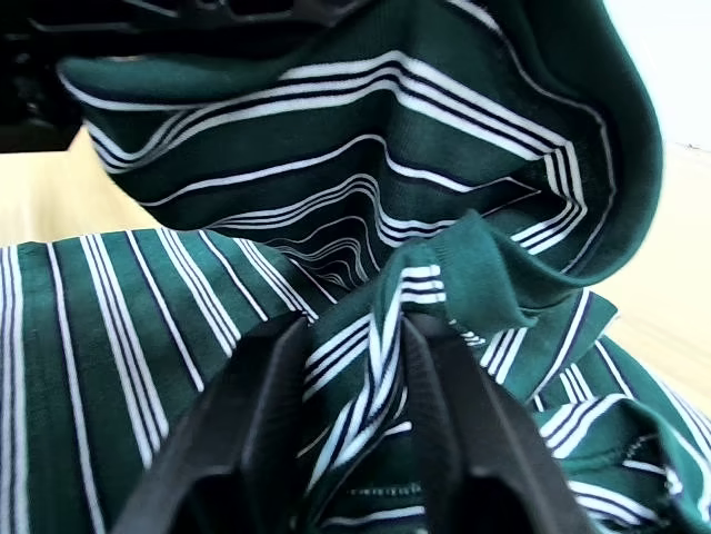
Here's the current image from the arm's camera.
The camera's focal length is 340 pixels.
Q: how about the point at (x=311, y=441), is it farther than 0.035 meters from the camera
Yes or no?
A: yes
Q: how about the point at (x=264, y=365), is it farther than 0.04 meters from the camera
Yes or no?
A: yes
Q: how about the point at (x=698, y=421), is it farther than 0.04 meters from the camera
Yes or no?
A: yes
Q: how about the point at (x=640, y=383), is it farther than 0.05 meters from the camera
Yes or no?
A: yes
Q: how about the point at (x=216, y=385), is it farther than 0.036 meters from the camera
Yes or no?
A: yes
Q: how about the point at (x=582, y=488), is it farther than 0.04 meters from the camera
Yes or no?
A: yes
